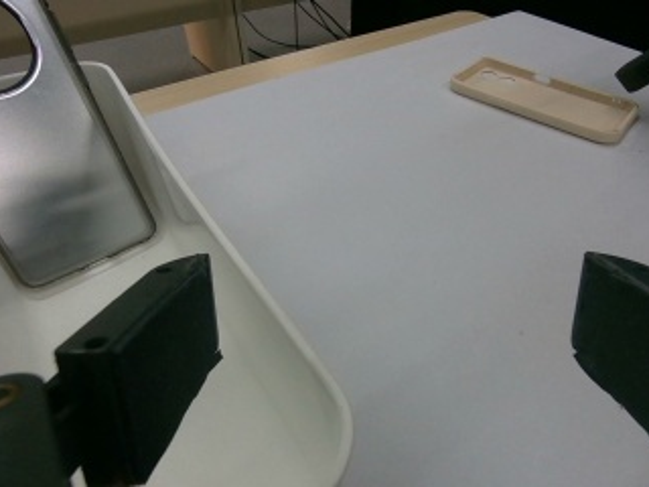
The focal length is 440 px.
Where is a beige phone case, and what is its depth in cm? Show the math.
Location: (593, 114)
Endpoints: (457, 73), (630, 125)
Size in the image = sqrt((630 - 457)^2 + (125 - 73)^2) = 181 px
True size ≈ 17.1 cm
Distance = focal length * true size / size in the image = 440 * 17.1 / 181 = 41.6 cm
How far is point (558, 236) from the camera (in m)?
0.29
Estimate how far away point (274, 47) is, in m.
2.12
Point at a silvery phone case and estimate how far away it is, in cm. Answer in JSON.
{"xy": [25, 149], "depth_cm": 23.9}
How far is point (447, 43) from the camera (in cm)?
54.2
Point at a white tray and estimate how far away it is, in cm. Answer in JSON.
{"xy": [264, 435], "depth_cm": 19.4}
